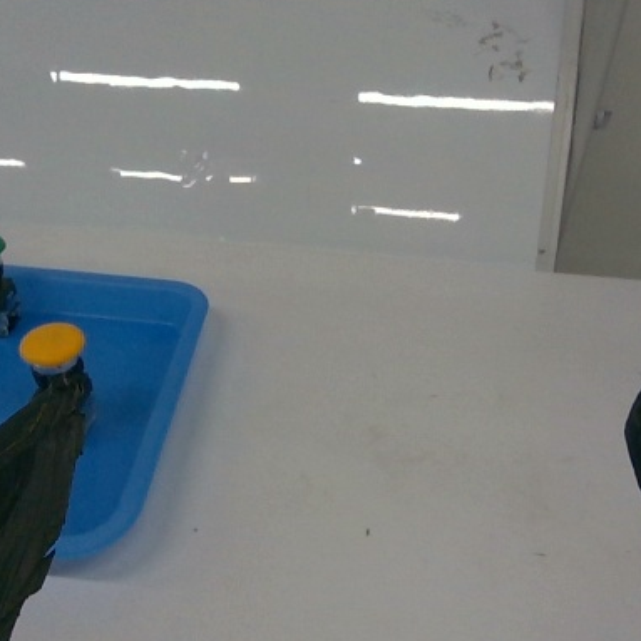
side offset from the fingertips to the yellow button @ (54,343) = Left by 16 cm
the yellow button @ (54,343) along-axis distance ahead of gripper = 25 cm
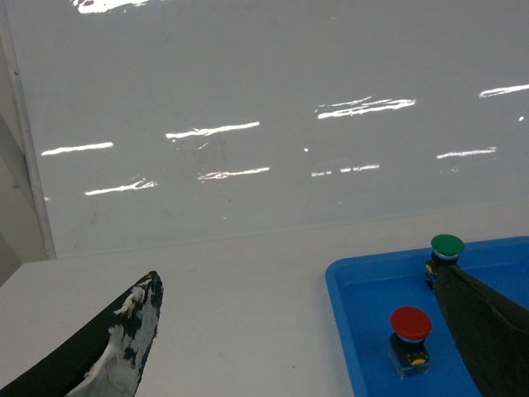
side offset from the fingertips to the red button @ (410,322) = Right by 13 cm
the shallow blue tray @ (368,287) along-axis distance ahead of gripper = 27 cm
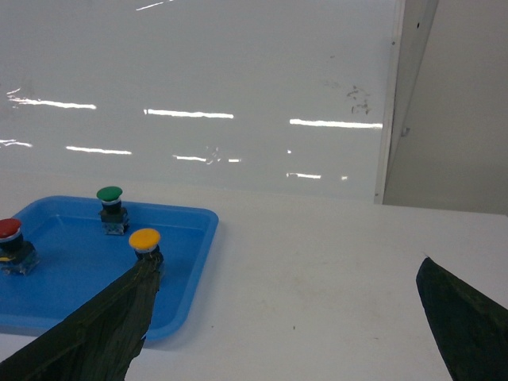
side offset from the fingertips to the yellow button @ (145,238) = Left by 16 cm
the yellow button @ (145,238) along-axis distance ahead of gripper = 25 cm
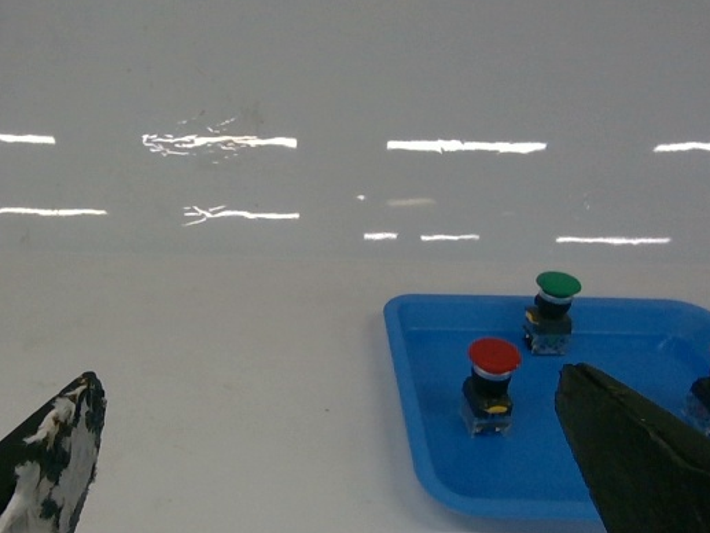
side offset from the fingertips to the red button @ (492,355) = Right by 14 cm
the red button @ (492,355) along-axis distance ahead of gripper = 25 cm
